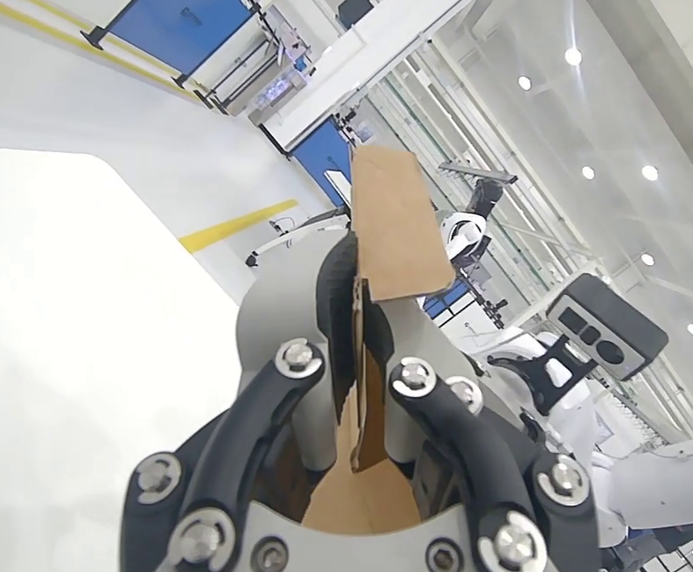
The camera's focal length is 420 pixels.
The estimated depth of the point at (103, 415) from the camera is 0.36 m.
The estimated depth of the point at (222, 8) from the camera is 3.37 m.
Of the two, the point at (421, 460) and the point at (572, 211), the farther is the point at (572, 211).
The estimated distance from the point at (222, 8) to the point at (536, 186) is 4.62 m.
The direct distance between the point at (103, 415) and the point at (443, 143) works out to 6.36 m.
